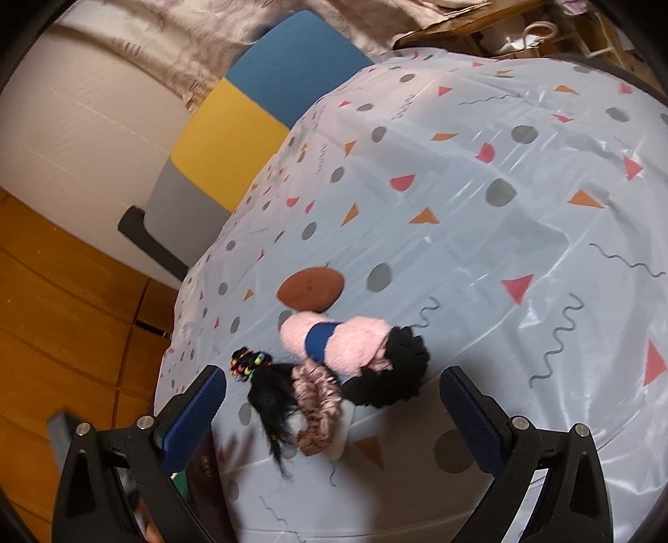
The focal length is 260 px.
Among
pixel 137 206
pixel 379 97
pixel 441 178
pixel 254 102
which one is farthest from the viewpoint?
pixel 137 206

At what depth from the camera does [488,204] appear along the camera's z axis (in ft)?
0.599

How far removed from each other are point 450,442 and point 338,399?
0.090 m

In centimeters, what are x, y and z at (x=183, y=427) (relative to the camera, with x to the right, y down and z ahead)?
(-5.0, 4.6, 6.7)

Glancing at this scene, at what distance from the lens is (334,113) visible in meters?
0.406

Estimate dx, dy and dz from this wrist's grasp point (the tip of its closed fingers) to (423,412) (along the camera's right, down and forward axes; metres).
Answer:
(0.065, 0.050, 0.033)

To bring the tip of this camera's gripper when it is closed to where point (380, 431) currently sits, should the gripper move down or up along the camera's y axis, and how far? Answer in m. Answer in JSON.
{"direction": "down", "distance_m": 0.072}

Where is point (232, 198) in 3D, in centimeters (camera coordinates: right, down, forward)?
(-37.2, -34.7, 86.7)

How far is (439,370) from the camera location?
0.169m

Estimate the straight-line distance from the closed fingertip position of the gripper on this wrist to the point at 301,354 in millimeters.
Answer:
110

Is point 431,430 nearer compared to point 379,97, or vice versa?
point 431,430

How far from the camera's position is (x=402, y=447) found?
159 mm

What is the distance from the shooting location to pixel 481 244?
179mm

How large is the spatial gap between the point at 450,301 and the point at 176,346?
75.2 cm

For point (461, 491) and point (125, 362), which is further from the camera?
point (125, 362)

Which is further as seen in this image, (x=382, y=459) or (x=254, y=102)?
(x=254, y=102)

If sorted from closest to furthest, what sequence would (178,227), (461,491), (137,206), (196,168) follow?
(461,491) → (196,168) → (178,227) → (137,206)

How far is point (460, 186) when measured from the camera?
0.684 feet

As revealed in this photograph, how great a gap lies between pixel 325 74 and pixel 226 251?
63.3cm

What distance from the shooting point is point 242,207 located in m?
0.822

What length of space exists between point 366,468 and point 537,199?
0.257 metres

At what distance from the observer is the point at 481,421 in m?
0.069

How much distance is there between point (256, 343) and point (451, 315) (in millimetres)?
264

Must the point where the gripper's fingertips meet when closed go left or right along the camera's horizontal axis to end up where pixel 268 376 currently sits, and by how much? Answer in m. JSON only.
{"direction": "left", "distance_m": 0.062}

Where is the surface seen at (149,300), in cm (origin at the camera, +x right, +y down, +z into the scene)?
(-110.8, 5.7, 127.4)

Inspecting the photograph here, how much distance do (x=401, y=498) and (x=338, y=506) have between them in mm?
61

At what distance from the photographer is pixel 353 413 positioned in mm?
200
